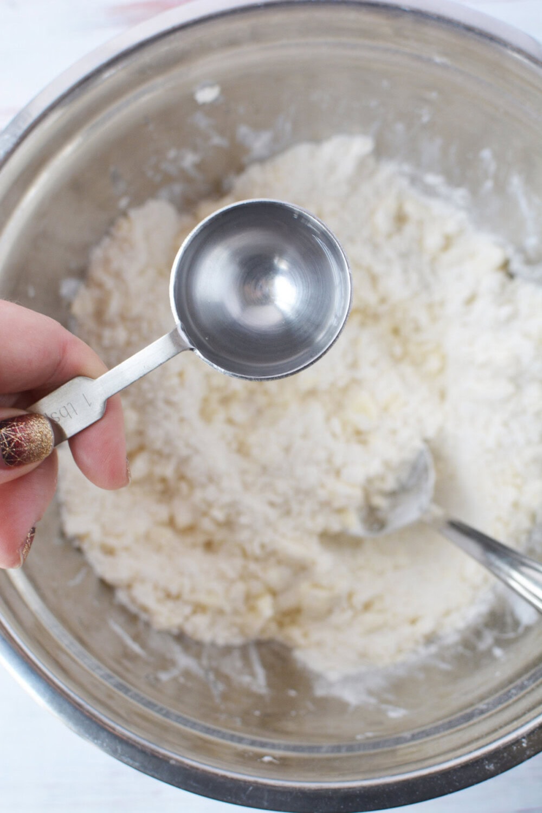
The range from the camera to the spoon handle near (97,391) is 8.3 in.
